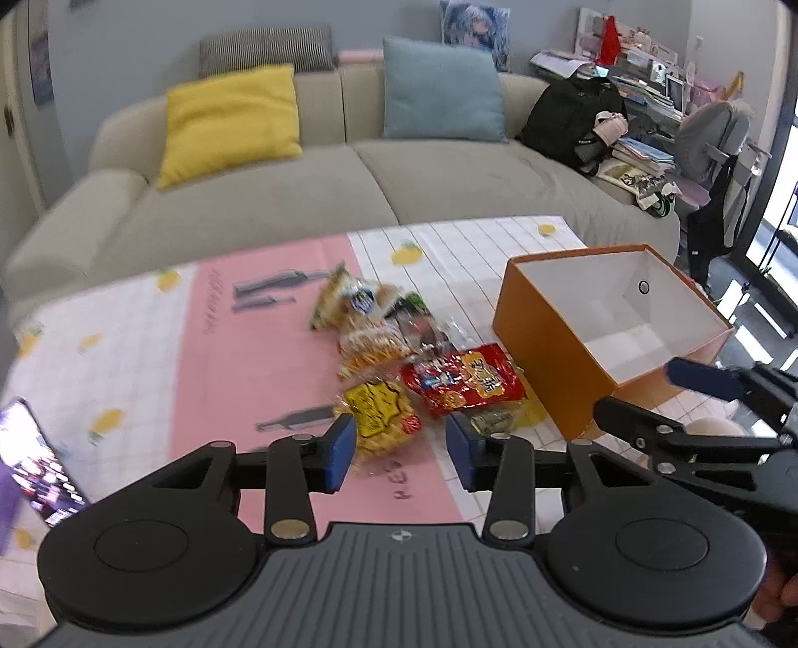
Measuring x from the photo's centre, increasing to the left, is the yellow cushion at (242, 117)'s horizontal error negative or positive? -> positive
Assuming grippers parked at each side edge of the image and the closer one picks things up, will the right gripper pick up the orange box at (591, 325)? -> yes
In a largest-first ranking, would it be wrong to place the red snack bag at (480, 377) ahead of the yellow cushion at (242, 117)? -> yes
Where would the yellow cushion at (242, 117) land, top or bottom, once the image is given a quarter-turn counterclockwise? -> bottom
